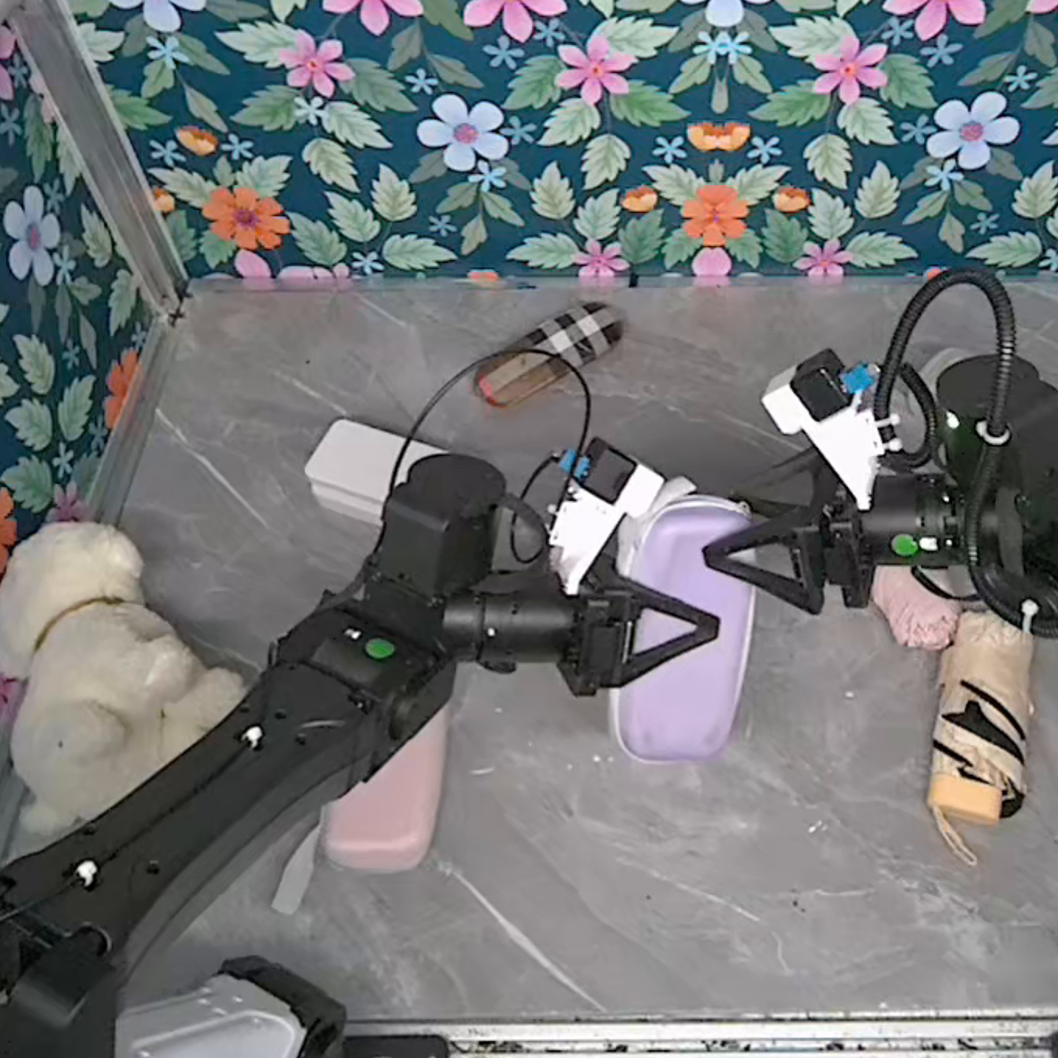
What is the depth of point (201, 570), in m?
1.014
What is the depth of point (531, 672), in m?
0.951
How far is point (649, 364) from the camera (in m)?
1.163
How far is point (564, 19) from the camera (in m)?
1.026
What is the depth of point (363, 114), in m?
1.107
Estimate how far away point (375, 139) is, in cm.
112.5
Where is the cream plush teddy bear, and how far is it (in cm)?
(109, 699), 82.7 cm
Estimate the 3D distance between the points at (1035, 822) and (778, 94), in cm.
67.3
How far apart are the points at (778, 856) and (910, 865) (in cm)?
9.9
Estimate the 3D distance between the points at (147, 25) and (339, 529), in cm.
48.7
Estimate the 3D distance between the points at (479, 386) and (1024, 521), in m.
0.625
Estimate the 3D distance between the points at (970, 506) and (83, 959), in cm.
48.9
